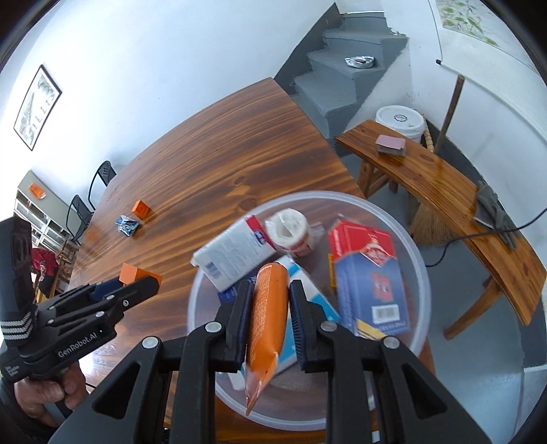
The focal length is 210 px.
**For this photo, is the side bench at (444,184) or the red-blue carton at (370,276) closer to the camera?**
the red-blue carton

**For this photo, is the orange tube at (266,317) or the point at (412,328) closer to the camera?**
the orange tube at (266,317)

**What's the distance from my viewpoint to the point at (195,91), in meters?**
~1.533 meters

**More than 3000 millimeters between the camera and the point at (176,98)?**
no

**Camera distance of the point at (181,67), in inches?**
~51.2 inches

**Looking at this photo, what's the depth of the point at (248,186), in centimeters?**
~31.7 centimeters

